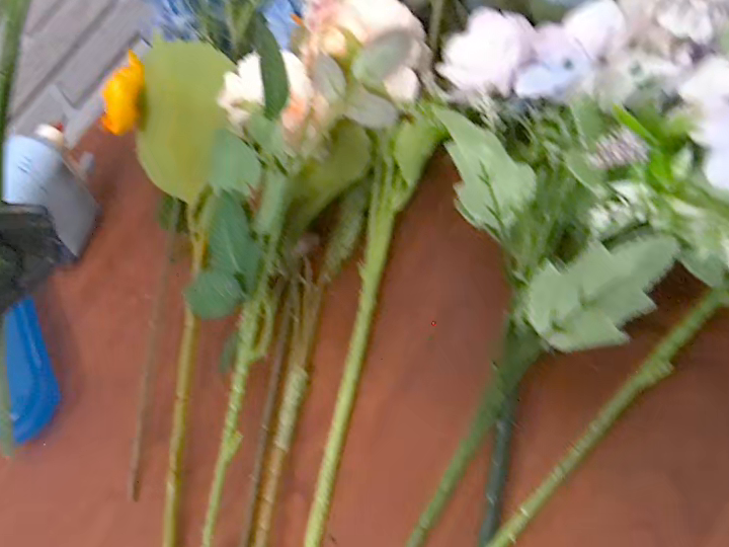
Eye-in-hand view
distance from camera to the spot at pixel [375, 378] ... 403 millimetres.
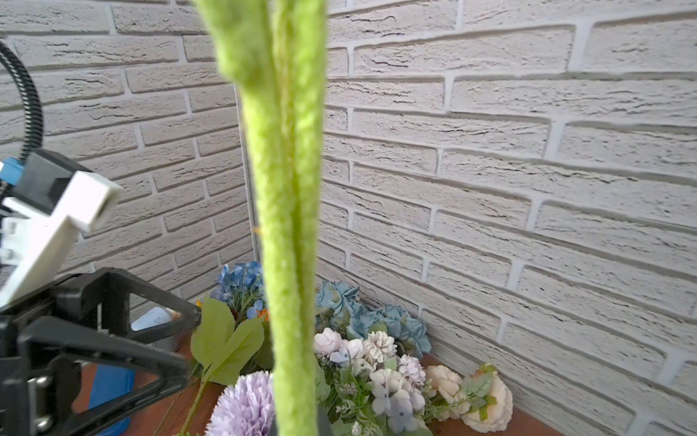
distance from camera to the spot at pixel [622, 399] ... 486 millimetres.
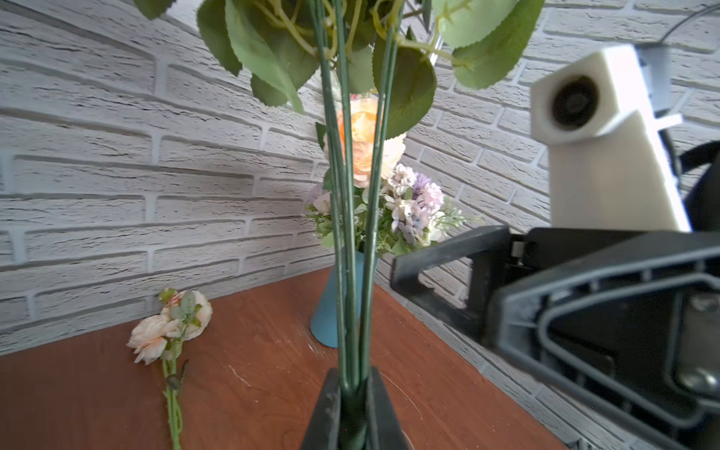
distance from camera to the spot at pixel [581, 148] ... 122 millimetres.
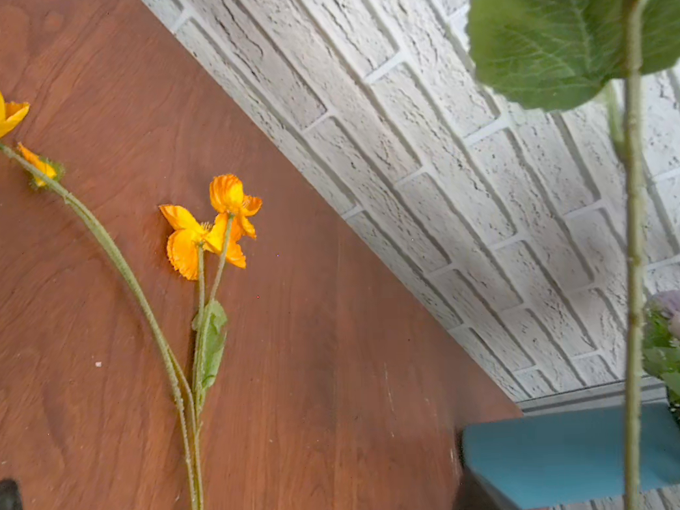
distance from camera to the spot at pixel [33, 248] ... 223 millimetres.
